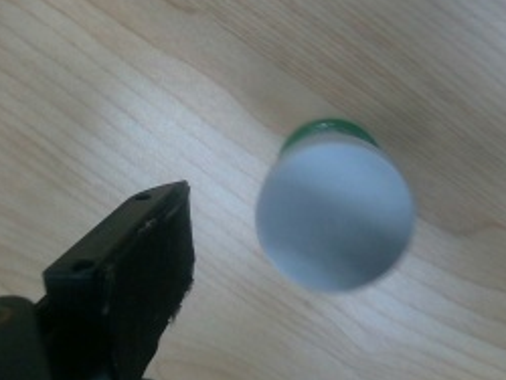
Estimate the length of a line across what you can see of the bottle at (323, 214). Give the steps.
Actual span ~ 3.9 cm
Endpoints: (268, 258), (391, 162)
Span in the image = sqrt((391 - 268)**2 + (258 - 162)**2) = 156 px
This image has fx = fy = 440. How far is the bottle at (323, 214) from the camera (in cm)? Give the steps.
Depth = focal length * actual span / span in the image = 440 * 3.9 / 156 = 11.0 cm
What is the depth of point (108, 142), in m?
0.159
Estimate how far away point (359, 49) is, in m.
0.150
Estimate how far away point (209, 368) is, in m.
0.185
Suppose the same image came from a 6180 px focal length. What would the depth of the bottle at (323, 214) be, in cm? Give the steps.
Depth = focal length * actual span / span in the image = 6180 * 3.9 / 156 = 154.5 cm
